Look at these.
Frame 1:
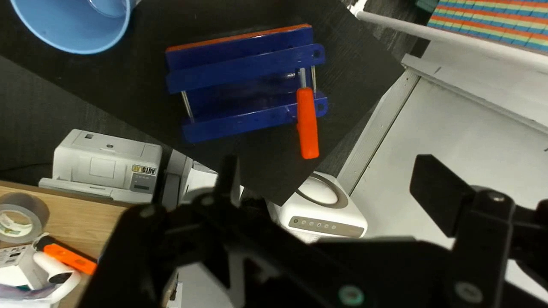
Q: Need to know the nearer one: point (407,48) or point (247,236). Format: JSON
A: {"estimate": "point (247,236)"}
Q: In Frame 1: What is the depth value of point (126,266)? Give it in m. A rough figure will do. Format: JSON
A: {"estimate_m": 0.08}
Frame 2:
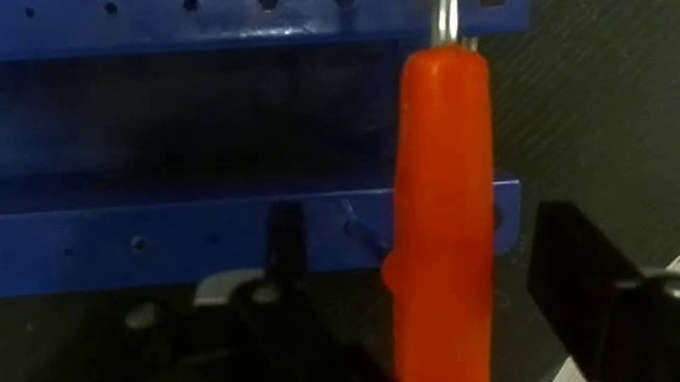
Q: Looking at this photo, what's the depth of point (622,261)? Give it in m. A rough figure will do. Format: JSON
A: {"estimate_m": 0.14}
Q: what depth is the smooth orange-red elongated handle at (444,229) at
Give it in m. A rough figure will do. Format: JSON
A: {"estimate_m": 0.16}
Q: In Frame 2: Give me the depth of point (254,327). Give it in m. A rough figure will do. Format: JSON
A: {"estimate_m": 0.11}
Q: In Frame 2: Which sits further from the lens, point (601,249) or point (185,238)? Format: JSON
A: {"estimate": "point (185,238)"}
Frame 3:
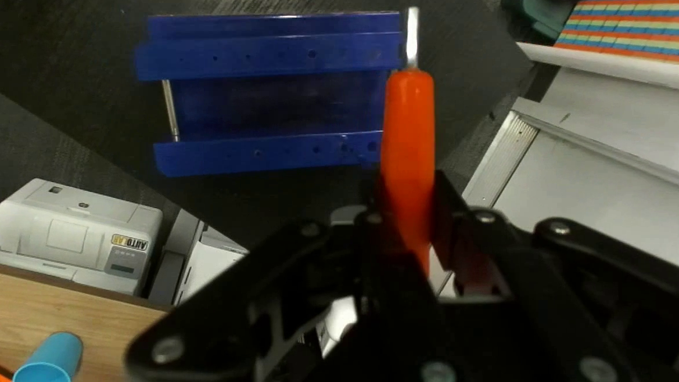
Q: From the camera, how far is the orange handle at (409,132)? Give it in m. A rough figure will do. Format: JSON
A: {"estimate_m": 0.15}
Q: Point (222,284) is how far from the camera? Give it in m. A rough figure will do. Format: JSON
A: {"estimate_m": 0.10}
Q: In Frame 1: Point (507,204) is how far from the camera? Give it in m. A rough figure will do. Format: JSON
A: {"estimate_m": 0.11}
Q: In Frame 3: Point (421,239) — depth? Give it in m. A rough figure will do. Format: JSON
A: {"estimate_m": 0.15}
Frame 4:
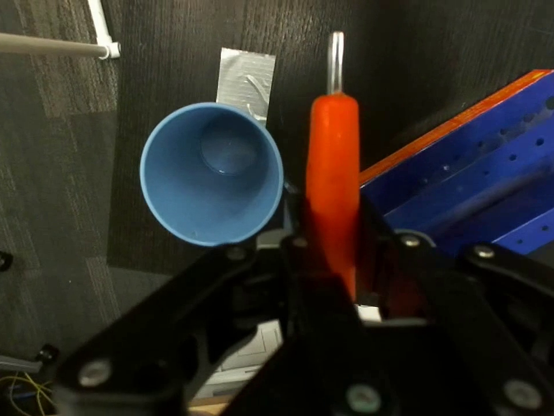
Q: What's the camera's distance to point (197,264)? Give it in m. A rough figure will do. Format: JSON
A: {"estimate_m": 0.11}
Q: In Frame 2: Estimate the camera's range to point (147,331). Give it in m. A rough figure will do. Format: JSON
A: {"estimate_m": 0.11}
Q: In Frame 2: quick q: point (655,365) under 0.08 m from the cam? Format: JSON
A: {"estimate": false}
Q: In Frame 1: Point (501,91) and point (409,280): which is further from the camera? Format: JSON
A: {"estimate": "point (501,91)"}
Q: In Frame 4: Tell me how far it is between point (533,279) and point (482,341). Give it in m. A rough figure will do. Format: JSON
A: {"estimate_m": 0.04}
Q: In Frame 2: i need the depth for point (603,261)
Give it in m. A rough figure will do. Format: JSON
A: {"estimate_m": 0.14}
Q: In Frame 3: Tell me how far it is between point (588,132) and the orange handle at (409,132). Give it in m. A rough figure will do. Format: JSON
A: {"estimate_m": 1.45}
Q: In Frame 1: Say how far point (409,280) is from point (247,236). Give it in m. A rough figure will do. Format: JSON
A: {"estimate_m": 0.04}
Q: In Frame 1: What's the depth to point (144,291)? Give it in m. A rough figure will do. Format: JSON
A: {"estimate_m": 0.07}
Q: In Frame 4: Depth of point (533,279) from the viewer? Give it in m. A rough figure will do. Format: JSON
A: {"estimate_m": 0.11}
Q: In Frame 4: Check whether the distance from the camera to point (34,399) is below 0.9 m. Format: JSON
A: {"estimate": false}
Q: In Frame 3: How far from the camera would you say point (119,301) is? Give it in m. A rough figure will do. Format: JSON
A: {"estimate_m": 0.60}
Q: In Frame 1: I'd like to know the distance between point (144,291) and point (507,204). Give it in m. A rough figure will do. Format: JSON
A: {"estimate_m": 0.12}
